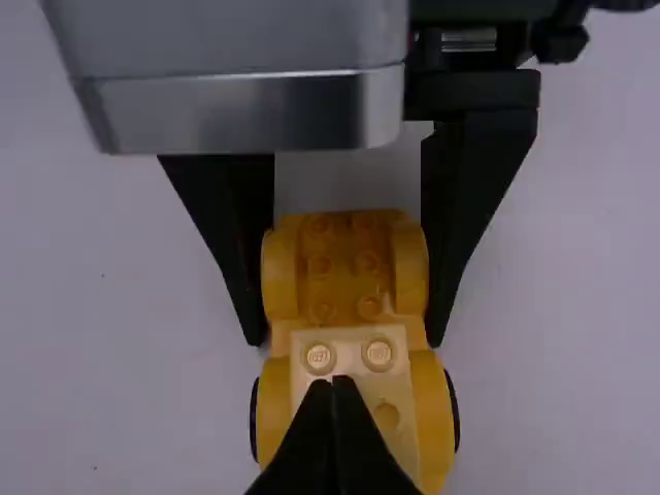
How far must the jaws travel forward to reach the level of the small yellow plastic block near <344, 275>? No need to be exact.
5 cm

